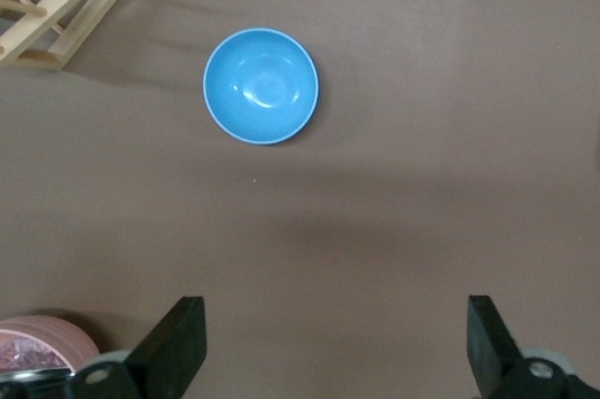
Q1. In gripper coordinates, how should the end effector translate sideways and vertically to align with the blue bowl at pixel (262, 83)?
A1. Left by 12.0 cm / up by 9.5 cm

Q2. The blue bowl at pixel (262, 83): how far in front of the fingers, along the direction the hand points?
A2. 40.0 cm

